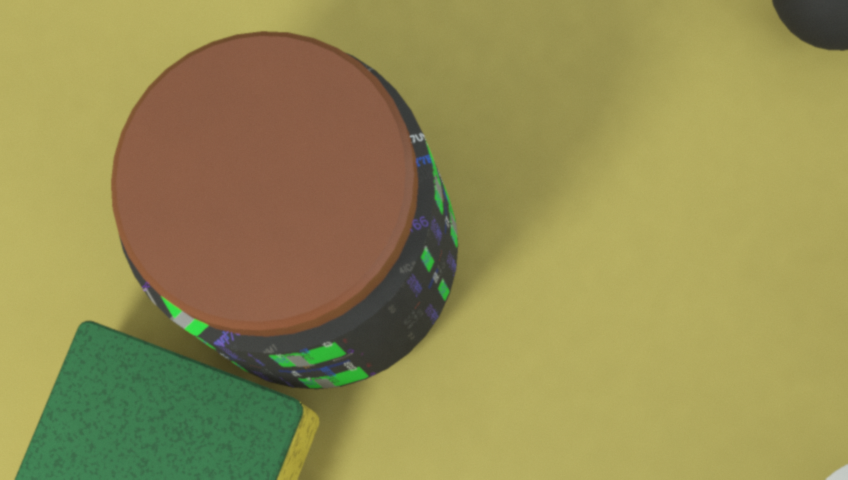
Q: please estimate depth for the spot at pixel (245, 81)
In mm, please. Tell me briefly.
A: Depth: 535 mm.
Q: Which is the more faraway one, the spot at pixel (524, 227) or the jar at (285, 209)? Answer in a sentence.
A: The spot at pixel (524, 227) is more distant.
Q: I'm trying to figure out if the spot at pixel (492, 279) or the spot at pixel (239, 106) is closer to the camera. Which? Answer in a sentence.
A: The nearer one is the spot at pixel (239, 106).
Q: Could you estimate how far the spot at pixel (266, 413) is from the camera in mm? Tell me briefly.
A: Looks like 586 mm.
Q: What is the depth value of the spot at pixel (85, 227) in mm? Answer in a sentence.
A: I'd say 643 mm.
